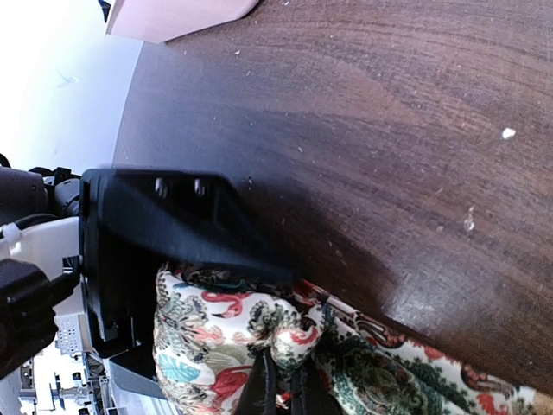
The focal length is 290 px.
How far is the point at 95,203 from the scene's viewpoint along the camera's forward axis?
101 mm

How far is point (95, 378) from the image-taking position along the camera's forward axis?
2514 millimetres

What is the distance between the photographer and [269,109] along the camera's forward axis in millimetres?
136

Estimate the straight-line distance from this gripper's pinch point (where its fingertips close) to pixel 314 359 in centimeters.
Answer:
1.2

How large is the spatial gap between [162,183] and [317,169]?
0.199 ft

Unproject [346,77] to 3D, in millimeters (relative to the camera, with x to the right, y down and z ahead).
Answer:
(25, -48, 101)

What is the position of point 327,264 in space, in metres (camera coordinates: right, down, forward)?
(0.017, 0.021, 0.102)

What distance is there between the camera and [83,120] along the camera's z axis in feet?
1.778

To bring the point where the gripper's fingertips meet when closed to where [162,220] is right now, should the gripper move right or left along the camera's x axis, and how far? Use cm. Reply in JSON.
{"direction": "left", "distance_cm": 4.1}

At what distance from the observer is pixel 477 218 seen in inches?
2.51

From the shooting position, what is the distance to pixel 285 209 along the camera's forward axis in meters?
0.121

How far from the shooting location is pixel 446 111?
72 millimetres

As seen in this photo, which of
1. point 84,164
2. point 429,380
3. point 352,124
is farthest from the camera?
point 84,164

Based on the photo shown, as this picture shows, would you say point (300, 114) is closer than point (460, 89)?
No

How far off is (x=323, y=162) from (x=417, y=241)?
0.046 metres

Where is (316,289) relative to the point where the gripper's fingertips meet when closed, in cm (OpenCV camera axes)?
(1.1, -2.4, 1.1)

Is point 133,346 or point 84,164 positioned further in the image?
point 84,164

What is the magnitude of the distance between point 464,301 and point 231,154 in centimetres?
13.3

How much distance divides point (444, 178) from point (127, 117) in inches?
21.42

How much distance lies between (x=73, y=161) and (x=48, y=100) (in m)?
0.159

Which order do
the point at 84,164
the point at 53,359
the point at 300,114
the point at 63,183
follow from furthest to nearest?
the point at 53,359, the point at 84,164, the point at 63,183, the point at 300,114

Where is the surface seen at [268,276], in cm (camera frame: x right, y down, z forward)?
(-0.4, 2.2, 8.8)

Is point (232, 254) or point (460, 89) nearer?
point (460, 89)

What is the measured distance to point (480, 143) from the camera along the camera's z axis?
0.064 m

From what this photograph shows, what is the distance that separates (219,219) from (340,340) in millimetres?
73

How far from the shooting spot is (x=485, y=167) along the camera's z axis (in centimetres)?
6.3

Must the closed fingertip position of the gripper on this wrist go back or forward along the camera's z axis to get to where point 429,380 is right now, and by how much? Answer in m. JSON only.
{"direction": "back", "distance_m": 0.026}
